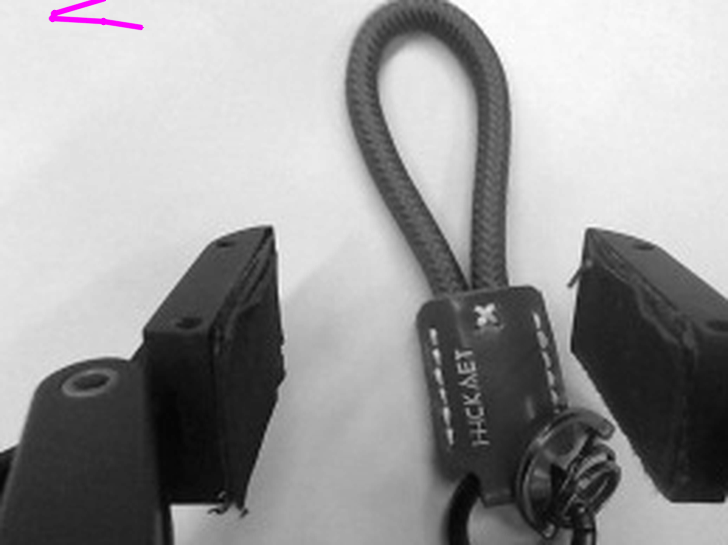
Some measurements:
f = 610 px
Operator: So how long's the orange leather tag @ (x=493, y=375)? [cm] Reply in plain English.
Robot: Along its longest axis, the orange leather tag @ (x=493, y=375) measures 3.9 cm.
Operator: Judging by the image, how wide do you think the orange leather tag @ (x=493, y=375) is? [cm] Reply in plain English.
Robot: To grasp the orange leather tag @ (x=493, y=375), the gripper must open about 2.4 cm.
